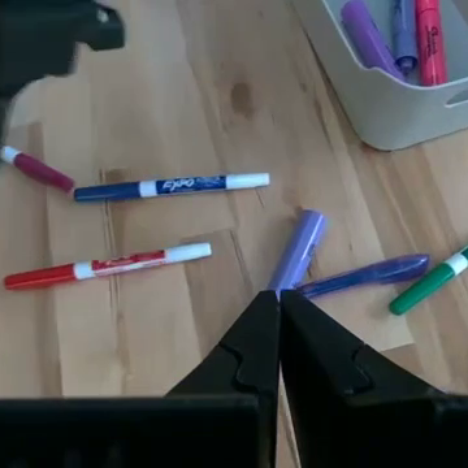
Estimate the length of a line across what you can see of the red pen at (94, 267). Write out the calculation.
Actual size ~ 14.1 cm
Edges: (4, 284), (211, 247)
Size in the image = sqrt((211 - 4)**2 + (284 - 247)**2) = 210 px
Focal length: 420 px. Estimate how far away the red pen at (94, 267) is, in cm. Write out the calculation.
Depth = focal length * actual size / size in the image = 420 * 14.1 / 210 = 28.2 cm
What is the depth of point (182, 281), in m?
0.283
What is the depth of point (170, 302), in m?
0.279
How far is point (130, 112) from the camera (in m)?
0.329
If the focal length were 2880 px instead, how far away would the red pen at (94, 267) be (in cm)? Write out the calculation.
Depth = focal length * actual size / size in the image = 2880 * 14.1 / 210 = 193.4 cm
